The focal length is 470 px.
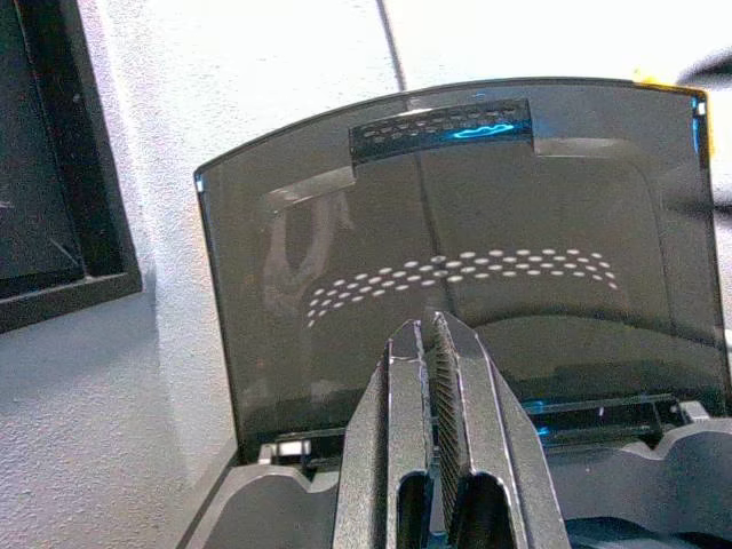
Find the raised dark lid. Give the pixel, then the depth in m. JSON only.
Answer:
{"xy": [480, 252], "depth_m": 0.421}

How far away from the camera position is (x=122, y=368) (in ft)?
1.740

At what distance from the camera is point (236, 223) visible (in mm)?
438

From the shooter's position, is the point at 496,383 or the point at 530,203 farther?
the point at 530,203

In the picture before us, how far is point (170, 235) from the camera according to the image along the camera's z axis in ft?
1.930

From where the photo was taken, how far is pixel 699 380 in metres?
0.407

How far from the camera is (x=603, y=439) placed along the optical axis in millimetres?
406

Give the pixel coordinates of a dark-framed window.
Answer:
[52, 159]

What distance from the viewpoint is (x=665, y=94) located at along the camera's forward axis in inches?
15.04

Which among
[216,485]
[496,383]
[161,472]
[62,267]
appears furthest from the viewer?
[161,472]

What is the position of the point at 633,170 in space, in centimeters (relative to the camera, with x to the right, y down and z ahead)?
(22.5, -8.7, 39.5)

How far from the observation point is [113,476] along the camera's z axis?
1.629ft

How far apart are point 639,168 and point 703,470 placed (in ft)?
0.823

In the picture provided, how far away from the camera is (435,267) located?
428 millimetres

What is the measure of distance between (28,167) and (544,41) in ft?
1.839

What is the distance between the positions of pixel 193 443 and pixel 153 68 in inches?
18.98

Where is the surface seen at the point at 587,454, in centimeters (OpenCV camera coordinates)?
(18.8, 15.6, 40.0)

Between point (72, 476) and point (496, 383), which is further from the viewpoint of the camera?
point (72, 476)

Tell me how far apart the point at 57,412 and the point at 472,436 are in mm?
491
